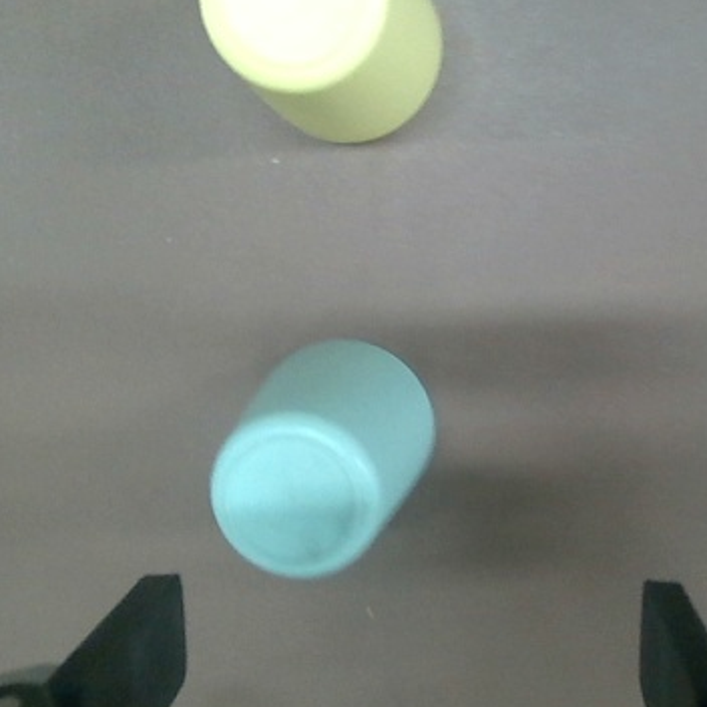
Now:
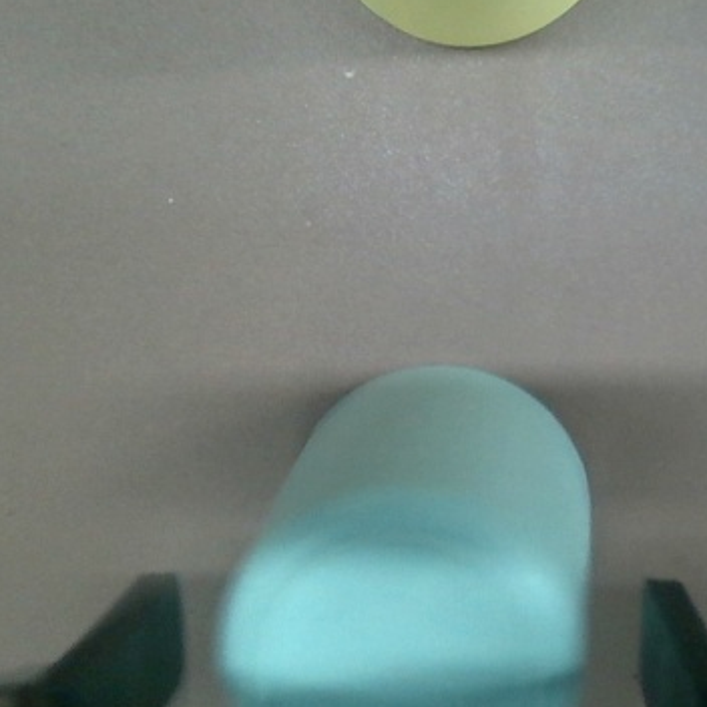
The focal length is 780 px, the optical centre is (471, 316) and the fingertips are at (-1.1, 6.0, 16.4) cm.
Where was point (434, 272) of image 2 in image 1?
[333, 279]
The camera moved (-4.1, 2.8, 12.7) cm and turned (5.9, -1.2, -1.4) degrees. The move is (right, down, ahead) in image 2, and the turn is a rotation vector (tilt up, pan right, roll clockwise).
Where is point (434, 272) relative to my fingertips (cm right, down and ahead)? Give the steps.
Same point in image 1: (333, 279)
Lens distortion: small
Without the rotation = (333, 279) rotated by (-5.9, 1.2, 1.4) degrees = (350, 356)
Shift in x = 350 - 434 = -84 px
Pixels from centre = 350 - 471 = -121 px
Depth = (focal length * move right - pixels from centre * move ahead) / shift = (780 * (-4.1) - (-121) * 12.7) / (-84) = (-3198 - (-1536.7)) / (-84) = -1661.3 / (-84) = 19.8 cm
Right of the camera = (x - centre x) * depth / focal length = (434 - 471) * 19.8 / 780 = -0.9 cm
Down from the camera = (y - centre y) * depth / focal length = (272 - 316) * 19.8 / 780 = -1.1 cm
From the fingertips = (right, down, depth) - fingertips = (-0.9, -1.1, 19.8) - (-1.1, 6.0, 16.4) = (0.2, -7.1, 3.4) cm
Would closing now pinch that exact spot? no
